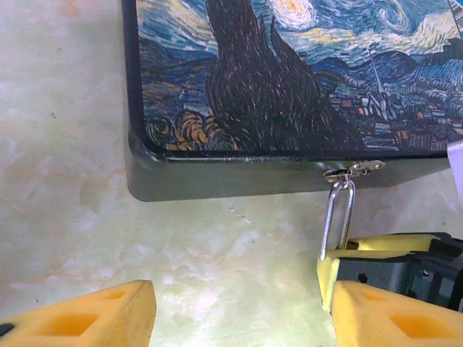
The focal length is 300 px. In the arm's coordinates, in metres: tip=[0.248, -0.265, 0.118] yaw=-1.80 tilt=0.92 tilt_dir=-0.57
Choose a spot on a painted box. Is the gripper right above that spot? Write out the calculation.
Painted box: pixel (301, 76)
Where the gripper would land: (177, 281)
Error right in the image ≈ 0.037 m
Error up in the image ≈ 0.099 m
Image right, in the arm's axes = (cos(yaw), sin(yaw)) = (cos(-1.80), sin(-1.80)) = (-0.227, -0.974)
Image up, in the arm's axes = (-sin(yaw), cos(yaw)) = (0.974, -0.227)
Move = error right × image right + error up × image up = 0.037 × (-0.227, -0.974) + 0.099 × (0.974, -0.227) = (0.088, -0.059) m
Goal = tip + move = (0.248, -0.265) + (0.088, -0.059) = (0.336, -0.324) m
Length of the move = √(0.088² + (-0.059)²) = 0.106 m
Lined up (within 0.02 m)? 0.106 ≥ 0.02, so no
